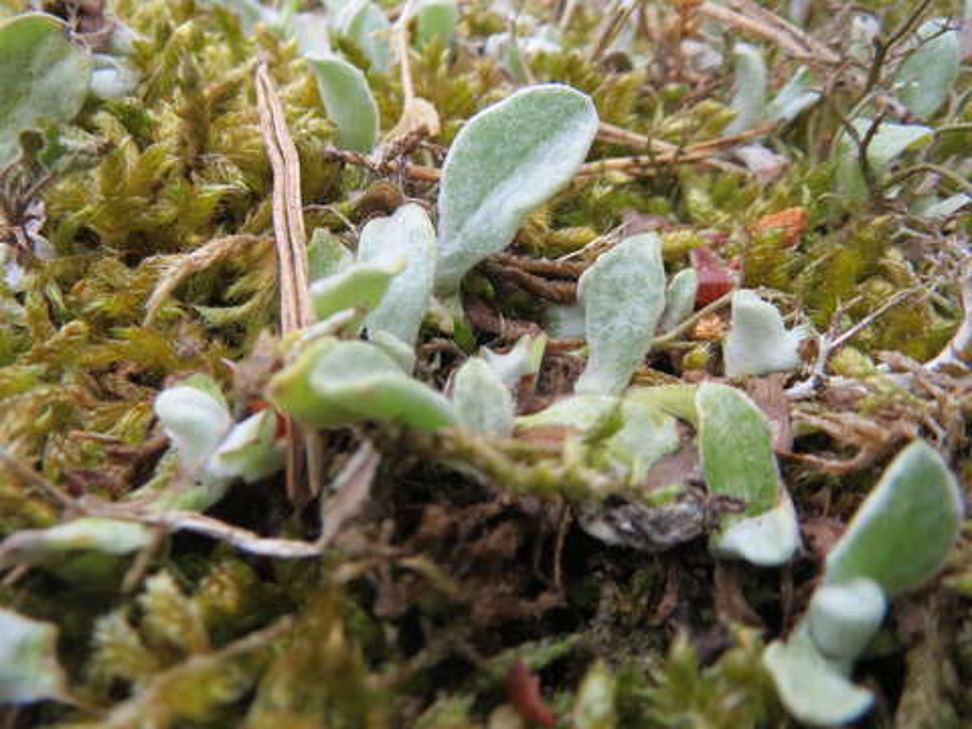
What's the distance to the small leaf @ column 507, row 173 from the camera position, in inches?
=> 3.0 inches
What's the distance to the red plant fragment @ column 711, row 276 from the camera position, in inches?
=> 3.3 inches
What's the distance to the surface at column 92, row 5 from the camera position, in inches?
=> 3.6 inches
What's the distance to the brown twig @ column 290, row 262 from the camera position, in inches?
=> 3.0 inches
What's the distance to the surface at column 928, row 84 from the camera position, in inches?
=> 3.9 inches
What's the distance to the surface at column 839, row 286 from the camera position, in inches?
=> 3.4 inches
